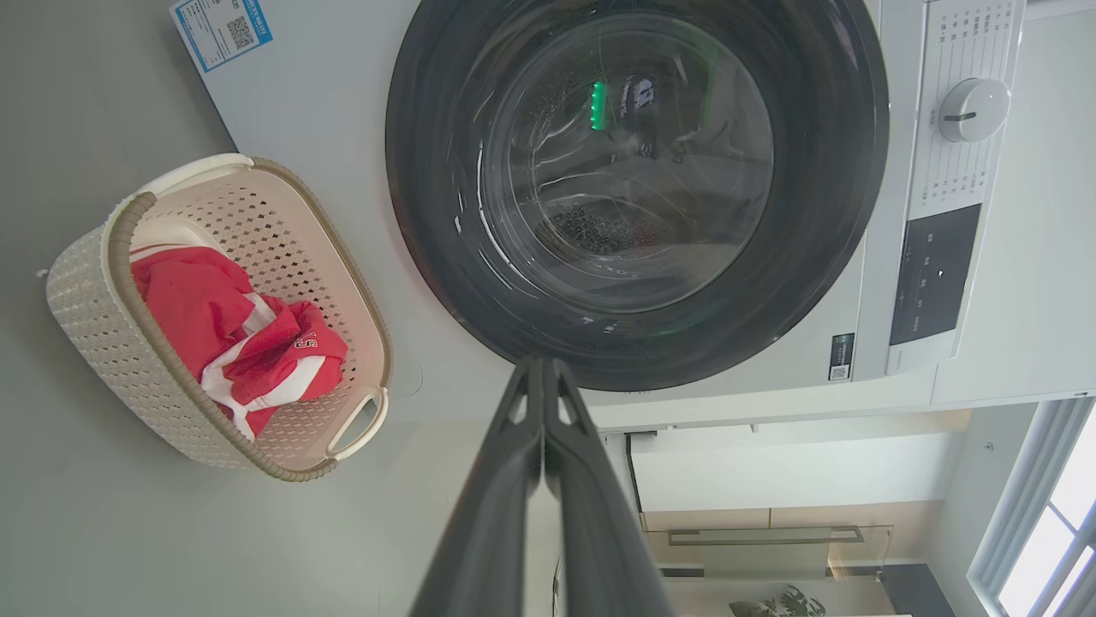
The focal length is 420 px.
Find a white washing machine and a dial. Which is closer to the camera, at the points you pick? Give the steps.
White washing machine: at (325, 112), depth ≈ 45.3 cm
Dial: at (971, 108), depth ≈ 35.2 cm
Comparison: 35.2 < 45.3
Closer: dial
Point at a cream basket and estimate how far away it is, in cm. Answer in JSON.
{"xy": [95, 301], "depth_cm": 28.0}
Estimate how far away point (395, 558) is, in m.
0.704
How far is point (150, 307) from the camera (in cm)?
34.2
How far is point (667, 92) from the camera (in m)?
0.431
